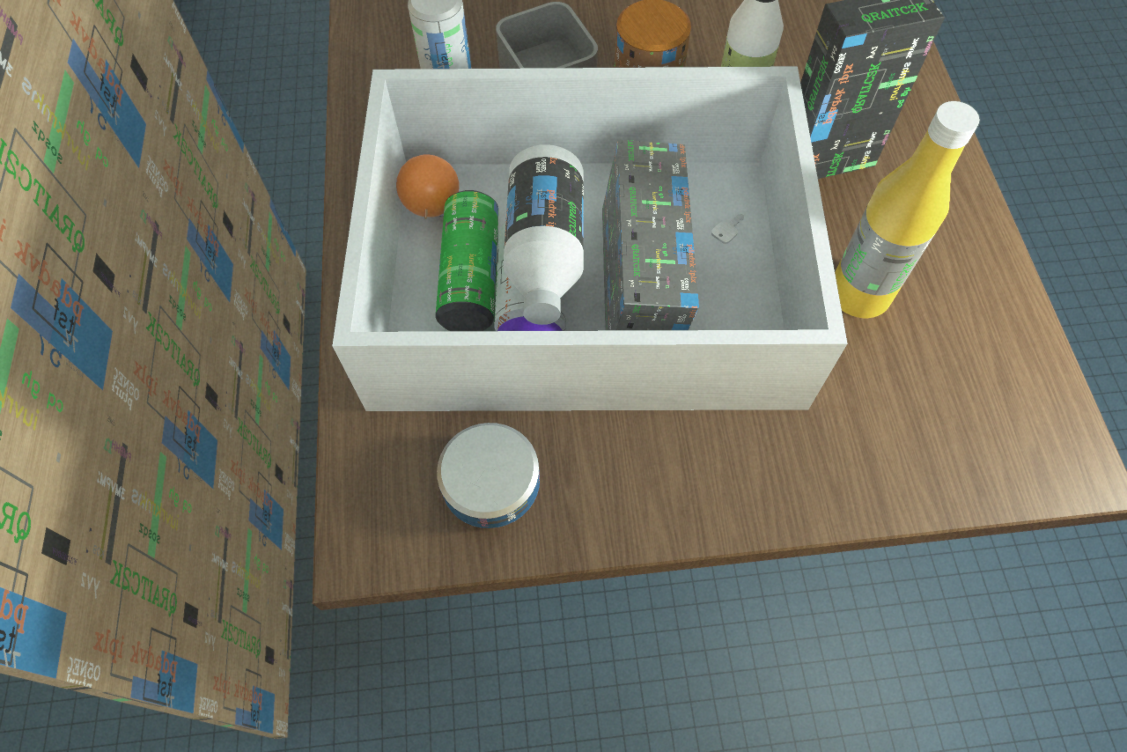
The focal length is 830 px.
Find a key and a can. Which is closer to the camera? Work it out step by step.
Key: pixel (726, 230), depth ≈ 83.9 cm
Can: pixel (489, 475), depth ≈ 68.9 cm
Depths: 68.9 < 83.9
Closer to the camera: can
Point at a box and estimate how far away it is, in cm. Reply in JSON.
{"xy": [863, 77], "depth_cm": 75.5}
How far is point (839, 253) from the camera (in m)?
0.832
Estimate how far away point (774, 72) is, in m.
0.781
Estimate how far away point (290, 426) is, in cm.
161.7
